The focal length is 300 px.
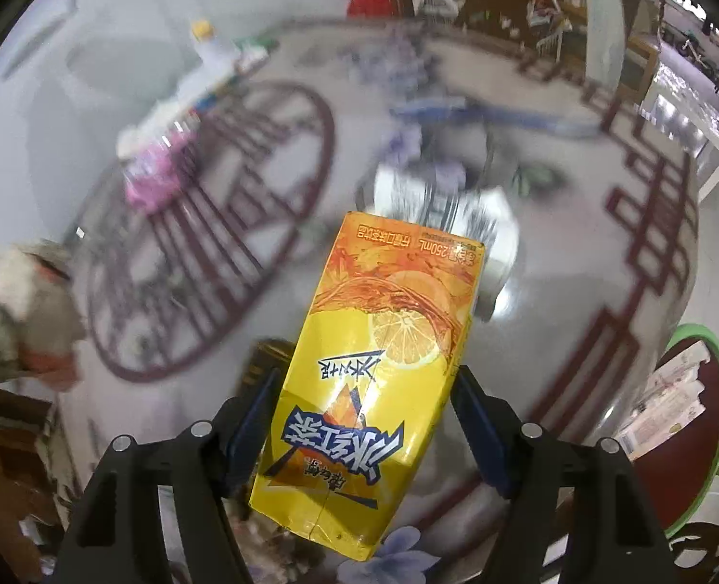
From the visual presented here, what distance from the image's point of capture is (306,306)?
0.650 feet

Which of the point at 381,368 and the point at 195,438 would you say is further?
the point at 381,368

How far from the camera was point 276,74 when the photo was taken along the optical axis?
349mm

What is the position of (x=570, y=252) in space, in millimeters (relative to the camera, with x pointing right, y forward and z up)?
(140, 160, 27)

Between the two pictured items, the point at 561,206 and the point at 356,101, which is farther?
the point at 356,101

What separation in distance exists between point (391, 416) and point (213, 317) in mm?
181

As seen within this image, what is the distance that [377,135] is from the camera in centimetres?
23.8

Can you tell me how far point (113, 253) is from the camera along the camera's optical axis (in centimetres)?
31.4

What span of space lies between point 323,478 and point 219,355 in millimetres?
151

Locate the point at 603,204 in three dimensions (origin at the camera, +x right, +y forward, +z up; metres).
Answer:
(0.186, 0.163, 0.069)

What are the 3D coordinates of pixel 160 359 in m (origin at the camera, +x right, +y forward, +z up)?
(-0.182, 0.222, -0.060)

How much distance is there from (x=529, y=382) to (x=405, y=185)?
13.1cm

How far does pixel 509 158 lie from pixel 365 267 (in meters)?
0.174

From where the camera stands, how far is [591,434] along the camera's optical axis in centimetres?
12.0

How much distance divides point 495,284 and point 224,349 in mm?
189

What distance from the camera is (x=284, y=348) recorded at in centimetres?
16.9

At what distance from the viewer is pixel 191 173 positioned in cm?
29.4

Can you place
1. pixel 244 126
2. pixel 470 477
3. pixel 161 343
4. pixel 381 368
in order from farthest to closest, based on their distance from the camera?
1. pixel 244 126
2. pixel 161 343
3. pixel 470 477
4. pixel 381 368

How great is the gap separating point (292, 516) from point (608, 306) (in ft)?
0.681

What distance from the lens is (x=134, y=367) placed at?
23.0cm

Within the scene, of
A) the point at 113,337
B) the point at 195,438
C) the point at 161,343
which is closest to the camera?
the point at 195,438

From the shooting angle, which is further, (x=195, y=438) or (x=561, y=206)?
(x=561, y=206)

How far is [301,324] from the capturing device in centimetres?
19.5
